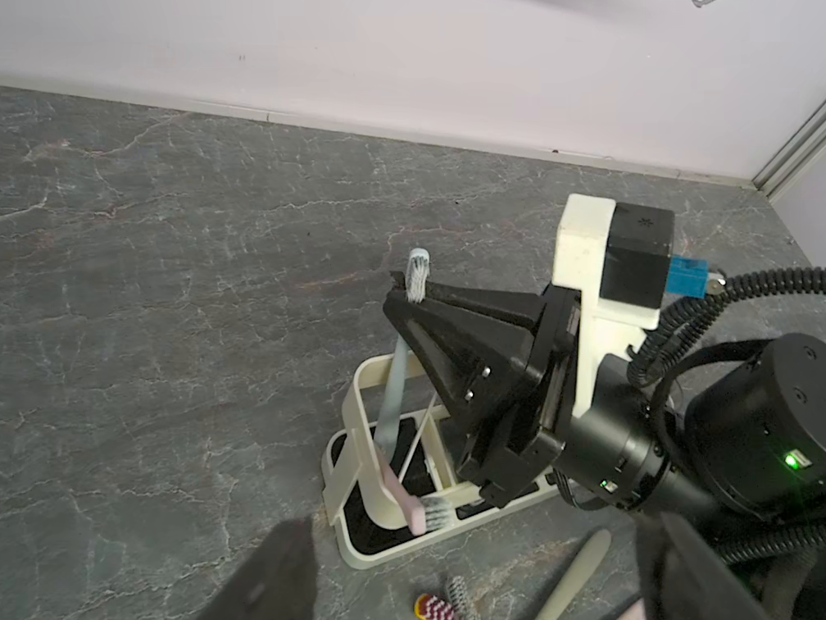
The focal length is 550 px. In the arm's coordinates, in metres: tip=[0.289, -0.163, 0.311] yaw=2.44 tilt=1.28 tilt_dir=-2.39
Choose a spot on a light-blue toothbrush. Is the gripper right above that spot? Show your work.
Light-blue toothbrush: at (393, 386)
Where the gripper would land: below the picture
Error right in the picture ≈ 0.023 m
Error up in the picture ≈ 0.129 m
Picture right, in the arm's axes = (cos(yaw), sin(yaw)) = (cos(2.44), sin(2.44)) = (-0.764, 0.645)
Picture up, in the arm's axes = (-sin(yaw), cos(yaw)) = (-0.645, -0.764)
Move = error right × picture right + error up × picture up = 0.023 × (-0.764, 0.645) + 0.129 × (-0.645, -0.764) = (-0.101, -0.084) m
New position = tip + move = (0.289, -0.163) + (-0.101, -0.084) = (0.188, -0.247) m
Distance to move = √((-0.101)² + (-0.084)²) = 0.131 m
Lined up (within 0.02 m)? 0.131 ≥ 0.02, so no
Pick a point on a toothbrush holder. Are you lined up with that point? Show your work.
Toothbrush holder: at (352, 411)
Where the gripper would land: below the picture
Error right in the picture ≈ 0.005 m
Error up in the picture ≈ 0.124 m
Picture right, in the arm's axes = (cos(yaw), sin(yaw)) = (cos(2.44), sin(2.44)) = (-0.764, 0.645)
Picture up, in the arm's axes = (-sin(yaw), cos(yaw)) = (-0.645, -0.764)
Move = error right × picture right + error up × picture up = 0.005 × (-0.764, 0.645) + 0.124 × (-0.645, -0.764) = (-0.084, -0.092) m
New position = tip + move = (0.289, -0.163) + (-0.084, -0.092) = (0.205, -0.255) m
Distance to move = √((-0.084)² + (-0.092)²) = 0.125 m
Lined up (within 0.02 m)? 0.125 ≥ 0.02, so no
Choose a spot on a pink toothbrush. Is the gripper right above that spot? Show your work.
Pink toothbrush: at (414, 509)
Where the gripper would land: below the picture
Error right in the picture ≈ 0.041 m
Error up in the picture ≈ 0.074 m
Picture right, in the arm's axes = (cos(yaw), sin(yaw)) = (cos(2.44), sin(2.44)) = (-0.764, 0.645)
Picture up, in the arm's axes = (-sin(yaw), cos(yaw)) = (-0.645, -0.764)
Move = error right × picture right + error up × picture up = 0.041 × (-0.764, 0.645) + 0.074 × (-0.645, -0.764) = (-0.079, -0.030) m
New position = tip + move = (0.289, -0.163) + (-0.079, -0.030) = (0.210, -0.193) m
Distance to move = √((-0.079)² + (-0.030)²) = 0.085 m
Lined up (within 0.02 m)? 0.085 ≥ 0.02, so no
